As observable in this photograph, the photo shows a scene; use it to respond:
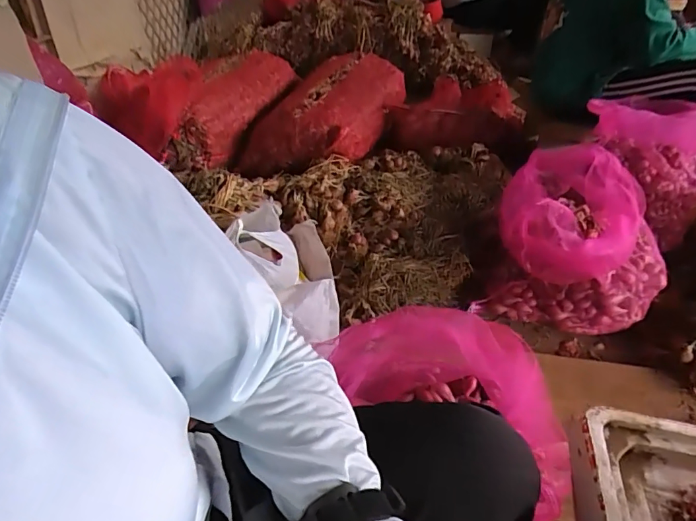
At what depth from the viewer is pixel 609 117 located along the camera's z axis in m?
1.150

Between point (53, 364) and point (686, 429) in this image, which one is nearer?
point (53, 364)

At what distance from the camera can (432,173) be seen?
53.67 inches

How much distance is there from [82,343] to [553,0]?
5.407 feet

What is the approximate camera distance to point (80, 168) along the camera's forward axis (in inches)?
7.76

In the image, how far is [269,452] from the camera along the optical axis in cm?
32.8

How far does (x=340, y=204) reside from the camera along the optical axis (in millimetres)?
1157

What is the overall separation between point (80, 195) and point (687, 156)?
4.531 ft

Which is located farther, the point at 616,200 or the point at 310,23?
the point at 310,23

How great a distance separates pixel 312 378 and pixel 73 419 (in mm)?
184

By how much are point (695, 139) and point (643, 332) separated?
508 millimetres

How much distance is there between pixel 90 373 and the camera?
19.8cm

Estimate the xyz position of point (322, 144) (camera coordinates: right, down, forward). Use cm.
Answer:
(-7.6, -34.6, 135.2)

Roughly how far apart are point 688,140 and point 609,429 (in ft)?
3.328

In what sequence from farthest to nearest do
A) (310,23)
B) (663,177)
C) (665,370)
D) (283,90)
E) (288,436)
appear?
(310,23) > (283,90) > (663,177) > (665,370) > (288,436)

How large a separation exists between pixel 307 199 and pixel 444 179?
42.4 centimetres

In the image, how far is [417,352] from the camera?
2.468 feet

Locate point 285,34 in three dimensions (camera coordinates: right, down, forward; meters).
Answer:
(-0.266, -0.964, 1.930)

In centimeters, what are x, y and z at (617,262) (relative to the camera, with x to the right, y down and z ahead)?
(53.4, 0.5, 89.9)

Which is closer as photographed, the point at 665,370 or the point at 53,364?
the point at 53,364

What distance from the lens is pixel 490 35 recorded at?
7.084 ft

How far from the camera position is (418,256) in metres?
1.122

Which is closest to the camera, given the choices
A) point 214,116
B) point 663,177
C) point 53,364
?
point 53,364
